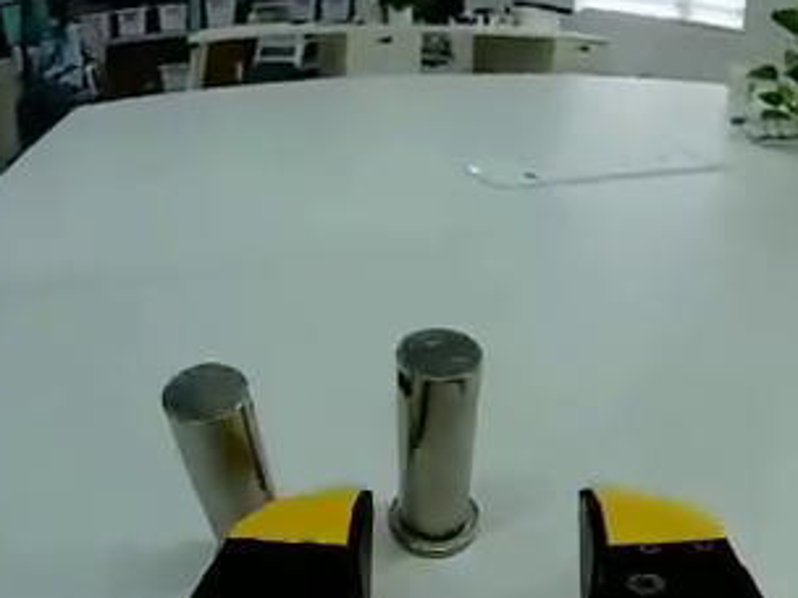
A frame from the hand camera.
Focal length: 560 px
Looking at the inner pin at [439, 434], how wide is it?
Around 18 mm across.

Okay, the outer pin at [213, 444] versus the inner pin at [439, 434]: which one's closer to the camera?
Looks like the outer pin.

